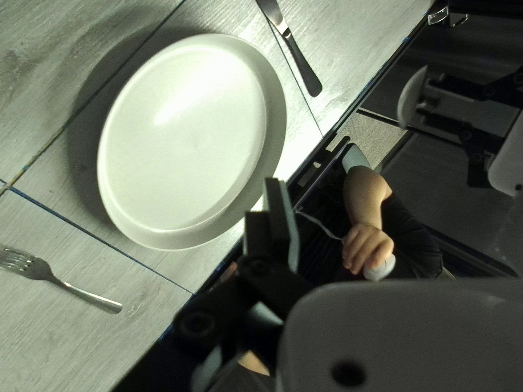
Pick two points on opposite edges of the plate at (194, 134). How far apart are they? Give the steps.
Actual span ≈ 25.1 cm
Edge pixels: (134, 241), (248, 43)
Apparent span = sqrt((248 - 134)^2 + (241 - 43)^2) = 228 px
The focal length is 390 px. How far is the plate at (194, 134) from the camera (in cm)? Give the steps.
Distance from the camera = focal length * actual span / apparent span = 390 * 25.1 / 228 = 42.9 cm
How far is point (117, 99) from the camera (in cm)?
35.5
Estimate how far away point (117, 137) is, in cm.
39.0
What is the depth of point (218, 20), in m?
0.410
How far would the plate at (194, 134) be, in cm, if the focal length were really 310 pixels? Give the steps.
Distance from the camera = focal length * actual span / apparent span = 310 * 25.1 / 228 = 34.1 cm
